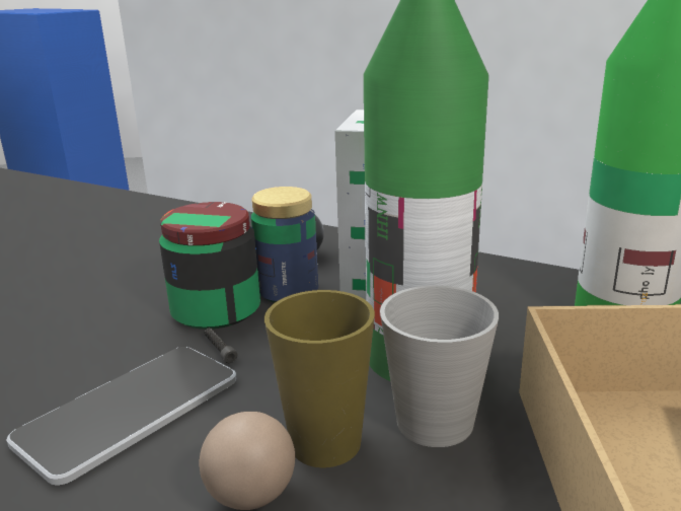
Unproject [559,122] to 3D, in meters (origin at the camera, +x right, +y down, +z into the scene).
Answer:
(0.334, -0.203, 0.968)

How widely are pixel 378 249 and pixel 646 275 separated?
22.6 cm

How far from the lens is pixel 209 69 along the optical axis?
125.7cm

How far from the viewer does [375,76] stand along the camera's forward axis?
431mm

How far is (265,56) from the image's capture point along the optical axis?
1.185 m

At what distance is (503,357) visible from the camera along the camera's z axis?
0.539m

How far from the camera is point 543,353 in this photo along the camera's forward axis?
1.378ft

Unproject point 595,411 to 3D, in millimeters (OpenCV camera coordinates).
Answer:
(186, 114, 463)

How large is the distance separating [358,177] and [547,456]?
26.4 centimetres

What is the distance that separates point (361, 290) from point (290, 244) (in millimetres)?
81

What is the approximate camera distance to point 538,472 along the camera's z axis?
1.354ft

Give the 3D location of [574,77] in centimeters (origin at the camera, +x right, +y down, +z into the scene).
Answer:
(34.4, -26.2, 93.5)

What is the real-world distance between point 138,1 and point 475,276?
1061 millimetres

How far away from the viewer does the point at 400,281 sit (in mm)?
473

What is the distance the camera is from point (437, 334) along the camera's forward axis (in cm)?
47.2

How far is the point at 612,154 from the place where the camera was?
0.502 meters

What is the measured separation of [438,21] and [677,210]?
0.245 m

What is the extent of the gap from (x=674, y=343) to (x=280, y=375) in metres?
0.291
